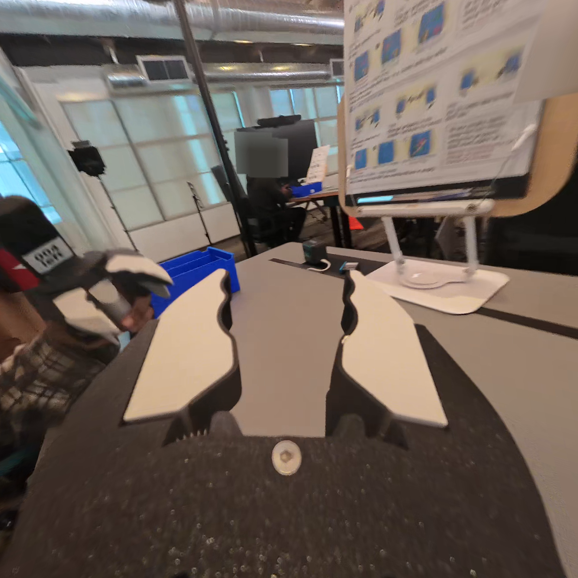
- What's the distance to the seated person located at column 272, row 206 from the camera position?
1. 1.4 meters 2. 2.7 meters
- 2
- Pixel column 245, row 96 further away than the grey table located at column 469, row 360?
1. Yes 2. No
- 1
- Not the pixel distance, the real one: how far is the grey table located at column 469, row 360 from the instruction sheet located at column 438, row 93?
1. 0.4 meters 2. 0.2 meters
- 1
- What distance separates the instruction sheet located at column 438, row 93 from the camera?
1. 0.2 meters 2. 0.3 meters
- 2
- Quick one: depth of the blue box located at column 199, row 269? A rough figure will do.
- 0.6 meters
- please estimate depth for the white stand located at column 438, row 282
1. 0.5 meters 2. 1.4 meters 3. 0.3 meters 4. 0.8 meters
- 1
